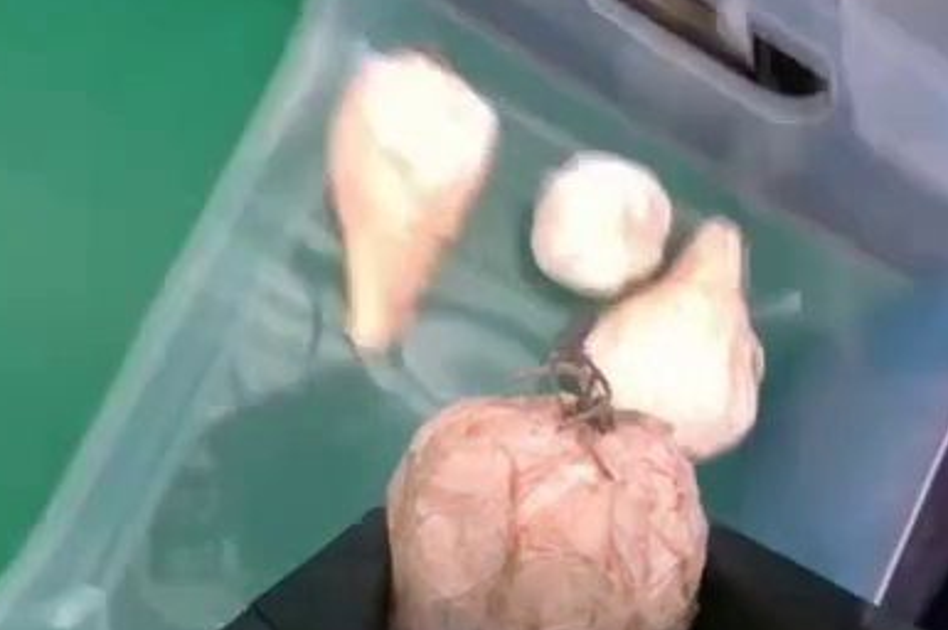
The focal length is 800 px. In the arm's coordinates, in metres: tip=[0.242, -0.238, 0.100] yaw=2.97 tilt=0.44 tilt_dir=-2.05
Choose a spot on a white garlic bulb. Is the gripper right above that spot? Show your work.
White garlic bulb: pixel (542, 586)
Where the gripper would land: (512, 548)
Gap right in the picture ~ -0.003 m
Gap up in the picture ~ -0.001 m
Picture right, in the arm's axes = (cos(yaw), sin(yaw)) = (cos(2.97), sin(2.97)) = (-0.985, 0.171)
Picture up, in the arm's axes = (-sin(yaw), cos(yaw)) = (-0.171, -0.985)
Move = gap right * picture right + gap up * picture up = -0.003 * (-0.985, 0.171) + (-0.001) * (-0.171, -0.985) = (0.003, 0.000) m
Target = tip + move = (0.242, -0.238) + (0.003, 0.000) = (0.245, -0.238) m
Length of the move = sqrt(0.003**2 + 0.000**2) = 0.003 m
Lined up (within 0.02 m)? 0.003 < 0.02, so yes
